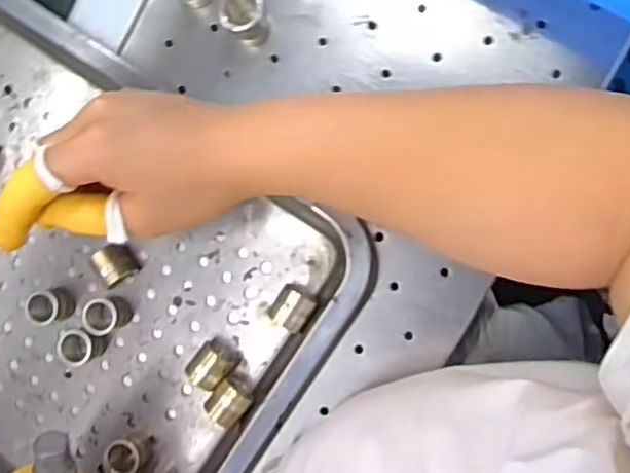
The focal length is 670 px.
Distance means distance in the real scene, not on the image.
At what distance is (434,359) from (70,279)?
213mm

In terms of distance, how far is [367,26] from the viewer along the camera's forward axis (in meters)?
0.366

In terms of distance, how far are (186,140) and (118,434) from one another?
188 millimetres

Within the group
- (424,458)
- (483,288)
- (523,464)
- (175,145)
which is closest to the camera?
(523,464)

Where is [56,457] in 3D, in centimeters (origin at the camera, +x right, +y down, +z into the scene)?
(-11.7, 10.0, 29.5)

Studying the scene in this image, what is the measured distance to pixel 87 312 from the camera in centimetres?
36.7

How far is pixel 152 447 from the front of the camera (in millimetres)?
375

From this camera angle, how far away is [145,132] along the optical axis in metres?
0.285

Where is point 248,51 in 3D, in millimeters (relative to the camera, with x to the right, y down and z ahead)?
(-38, -105, 376)

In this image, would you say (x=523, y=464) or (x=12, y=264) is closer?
(x=523, y=464)

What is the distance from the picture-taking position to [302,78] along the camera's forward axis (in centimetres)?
37.0

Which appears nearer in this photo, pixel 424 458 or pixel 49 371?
pixel 424 458

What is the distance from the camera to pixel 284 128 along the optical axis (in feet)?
1.030

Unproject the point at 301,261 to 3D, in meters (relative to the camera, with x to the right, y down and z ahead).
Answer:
(-0.007, 0.014, 0.367)

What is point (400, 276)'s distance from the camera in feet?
1.197

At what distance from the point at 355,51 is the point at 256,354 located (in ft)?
0.575

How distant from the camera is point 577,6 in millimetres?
353

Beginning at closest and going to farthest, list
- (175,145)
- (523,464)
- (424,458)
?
1. (523,464)
2. (424,458)
3. (175,145)

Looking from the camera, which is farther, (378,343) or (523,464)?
(378,343)

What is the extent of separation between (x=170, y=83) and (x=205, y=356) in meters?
0.155

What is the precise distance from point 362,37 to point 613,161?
147mm

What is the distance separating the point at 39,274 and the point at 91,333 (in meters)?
0.059

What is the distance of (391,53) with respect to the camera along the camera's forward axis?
1.198ft
